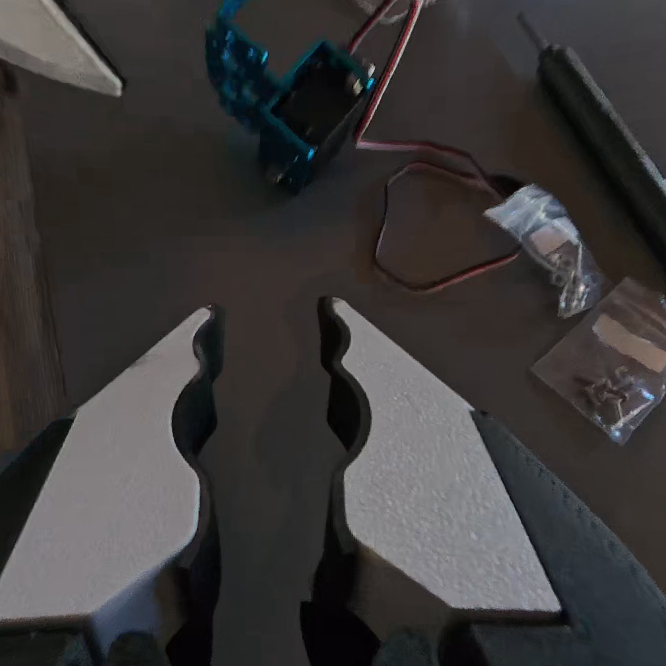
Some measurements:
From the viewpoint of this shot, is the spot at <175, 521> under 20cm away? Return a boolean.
true

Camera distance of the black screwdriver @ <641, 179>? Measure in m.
0.249m.

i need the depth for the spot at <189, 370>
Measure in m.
Looks like 0.103m.

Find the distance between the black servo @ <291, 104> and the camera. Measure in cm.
Looks like 20.2cm.

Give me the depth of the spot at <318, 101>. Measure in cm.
Roughly 20.3cm from the viewpoint.

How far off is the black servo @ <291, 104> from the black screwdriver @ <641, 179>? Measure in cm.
They're about 15.6cm apart.

